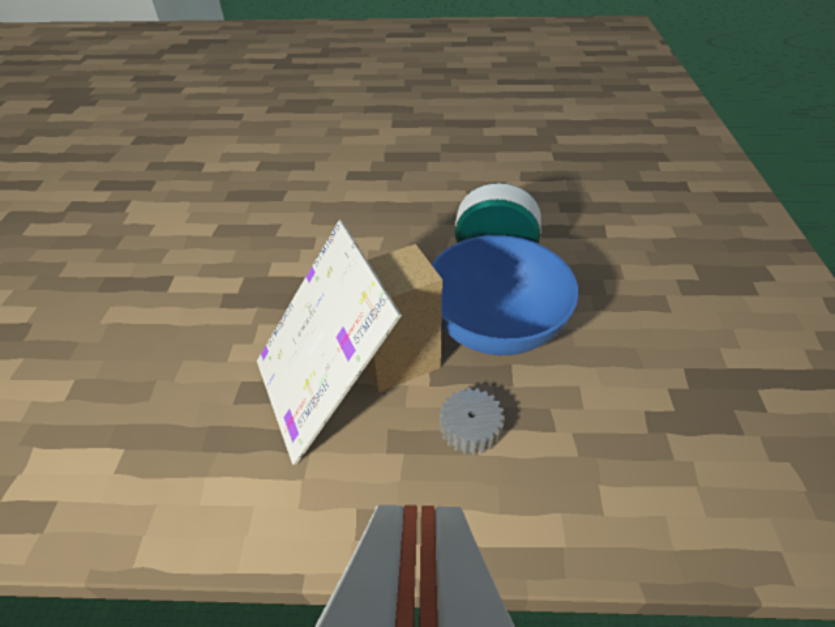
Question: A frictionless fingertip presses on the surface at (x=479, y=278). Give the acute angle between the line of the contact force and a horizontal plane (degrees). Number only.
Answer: 43

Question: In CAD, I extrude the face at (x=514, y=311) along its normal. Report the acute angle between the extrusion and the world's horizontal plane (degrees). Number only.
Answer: 88

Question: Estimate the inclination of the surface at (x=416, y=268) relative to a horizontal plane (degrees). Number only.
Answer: 0

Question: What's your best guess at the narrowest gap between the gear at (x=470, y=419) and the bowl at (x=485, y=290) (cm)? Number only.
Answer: 3

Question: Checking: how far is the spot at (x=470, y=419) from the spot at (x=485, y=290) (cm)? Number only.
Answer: 16

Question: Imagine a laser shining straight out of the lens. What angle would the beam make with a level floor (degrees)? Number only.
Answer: 47

